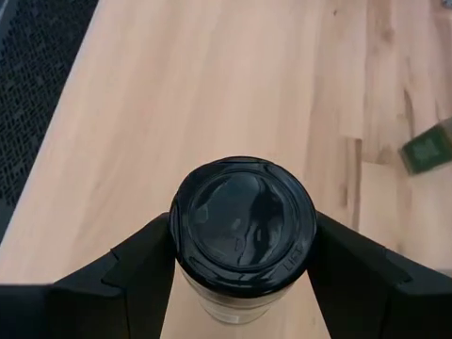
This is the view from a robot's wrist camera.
The glossy black round jar lid located at column 244, row 213: nearer than 0.91 cm to the end effector's fingertips? -> no
